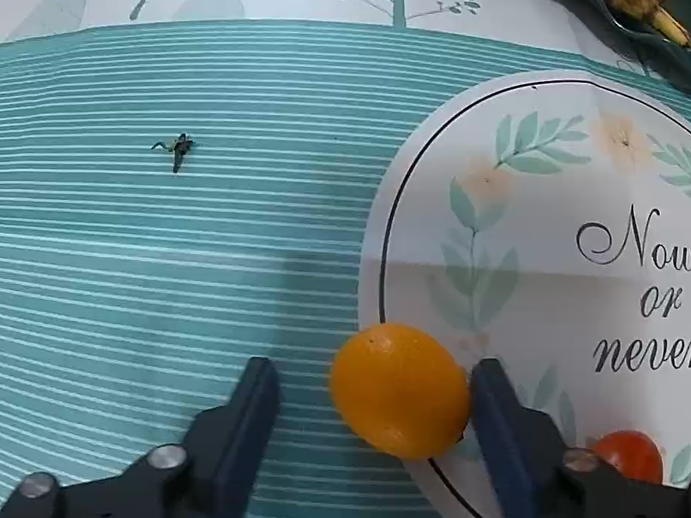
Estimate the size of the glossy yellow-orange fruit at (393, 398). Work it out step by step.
True span ≈ 2.9 cm
Opposite edges: (355, 434), (446, 350)
Span in the image = √((446 − 355)² + (434 − 350)²) = 124 px
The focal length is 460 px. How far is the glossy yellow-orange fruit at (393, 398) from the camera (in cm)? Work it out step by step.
Distance from the camera = focal length × true span ÷ span in the image = 460 × 2.9 ÷ 124 = 10.8 cm
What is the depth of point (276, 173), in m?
0.150
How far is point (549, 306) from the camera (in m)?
0.138
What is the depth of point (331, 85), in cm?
16.6
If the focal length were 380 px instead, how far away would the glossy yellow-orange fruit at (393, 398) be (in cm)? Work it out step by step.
Distance from the camera = focal length × true span ÷ span in the image = 380 × 2.9 ÷ 124 = 8.9 cm
